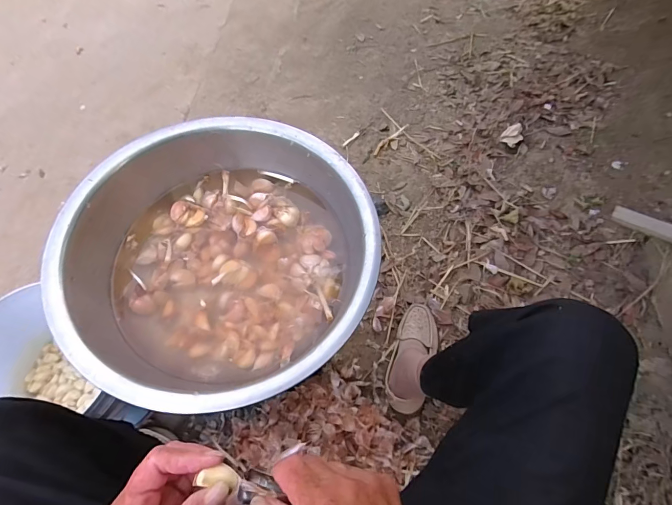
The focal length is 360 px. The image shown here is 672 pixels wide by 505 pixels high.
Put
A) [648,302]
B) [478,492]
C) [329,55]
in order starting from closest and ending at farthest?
[478,492] → [648,302] → [329,55]

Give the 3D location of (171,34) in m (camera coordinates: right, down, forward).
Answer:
(-0.624, -0.825, 1.374)

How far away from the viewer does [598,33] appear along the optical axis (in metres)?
1.151

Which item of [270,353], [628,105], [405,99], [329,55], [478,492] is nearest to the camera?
[478,492]

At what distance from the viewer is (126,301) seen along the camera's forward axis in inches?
18.93

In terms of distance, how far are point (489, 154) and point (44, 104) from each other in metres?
1.395

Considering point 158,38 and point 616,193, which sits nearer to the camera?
point 616,193

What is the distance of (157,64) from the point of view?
51.06 inches

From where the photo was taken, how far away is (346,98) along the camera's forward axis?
4.046ft

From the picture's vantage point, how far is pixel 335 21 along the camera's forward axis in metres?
1.413

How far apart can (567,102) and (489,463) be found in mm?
1045

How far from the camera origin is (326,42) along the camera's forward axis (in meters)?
1.367

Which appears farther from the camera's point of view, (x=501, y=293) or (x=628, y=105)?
(x=628, y=105)

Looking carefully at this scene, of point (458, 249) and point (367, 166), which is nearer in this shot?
point (458, 249)

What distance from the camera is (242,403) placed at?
0.363 meters

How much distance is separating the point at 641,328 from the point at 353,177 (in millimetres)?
722

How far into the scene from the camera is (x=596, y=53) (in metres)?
1.104

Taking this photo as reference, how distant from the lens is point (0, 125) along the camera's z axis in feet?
3.729

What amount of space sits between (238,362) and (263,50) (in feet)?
4.103

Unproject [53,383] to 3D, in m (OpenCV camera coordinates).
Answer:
(-0.537, 0.250, 0.691)

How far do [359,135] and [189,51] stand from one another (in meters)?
0.735

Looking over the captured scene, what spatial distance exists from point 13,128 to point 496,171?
1463 mm

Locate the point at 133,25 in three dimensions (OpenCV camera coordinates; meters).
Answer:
(-0.782, -0.872, 1.401)
